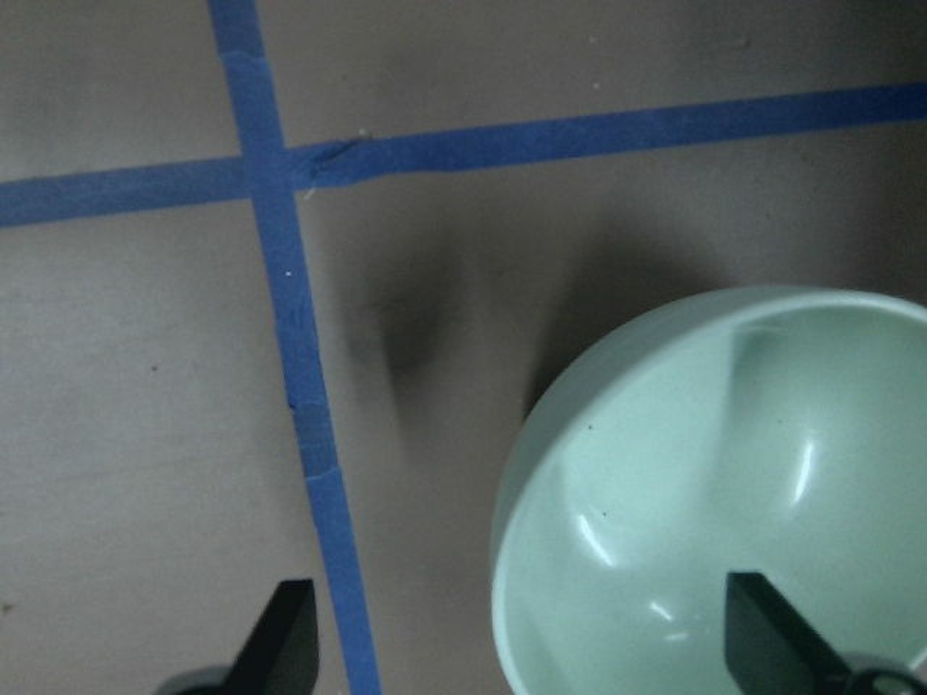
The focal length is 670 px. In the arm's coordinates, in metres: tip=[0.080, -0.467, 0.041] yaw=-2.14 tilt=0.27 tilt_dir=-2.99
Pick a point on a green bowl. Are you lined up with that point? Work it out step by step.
Green bowl: pixel (742, 430)
Going straight down, the gripper lands at: (477, 491)
Error right in the image: about 0.080 m
Error up in the image: about 0.016 m
Image right, in the arm's axes = (cos(yaw), sin(yaw)) = (cos(-2.14), sin(-2.14)) = (-0.539, -0.842)
Image up, in the arm's axes = (-sin(yaw), cos(yaw)) = (0.842, -0.539)
Move = error right * image right + error up * image up = 0.080 * (-0.539, -0.842) + 0.016 * (0.842, -0.539) = (-0.030, -0.076) m
Target = tip + move = (0.080, -0.467) + (-0.030, -0.076) = (0.050, -0.543) m
Length of the move = sqrt((-0.030)^2 + (-0.076)^2) = 0.082 m
Lined up (within 0.02 m)? 0.082 >= 0.02, so no
